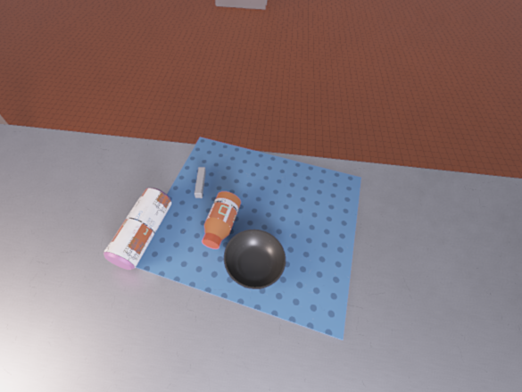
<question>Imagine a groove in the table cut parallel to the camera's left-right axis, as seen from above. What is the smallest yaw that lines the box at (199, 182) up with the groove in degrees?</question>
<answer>90°</answer>
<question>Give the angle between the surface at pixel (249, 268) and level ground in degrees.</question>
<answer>0°</answer>
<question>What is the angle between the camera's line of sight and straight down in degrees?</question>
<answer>34°</answer>
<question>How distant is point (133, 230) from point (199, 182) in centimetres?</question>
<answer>15 centimetres</answer>
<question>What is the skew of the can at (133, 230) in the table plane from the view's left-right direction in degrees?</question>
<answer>73°</answer>
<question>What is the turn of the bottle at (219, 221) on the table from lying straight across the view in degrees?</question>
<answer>74°</answer>
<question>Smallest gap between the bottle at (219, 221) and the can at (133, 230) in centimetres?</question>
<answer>7 centimetres</answer>
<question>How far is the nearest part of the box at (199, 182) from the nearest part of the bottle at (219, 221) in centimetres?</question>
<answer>3 centimetres</answer>
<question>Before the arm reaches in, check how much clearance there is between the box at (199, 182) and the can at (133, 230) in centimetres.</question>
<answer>5 centimetres</answer>
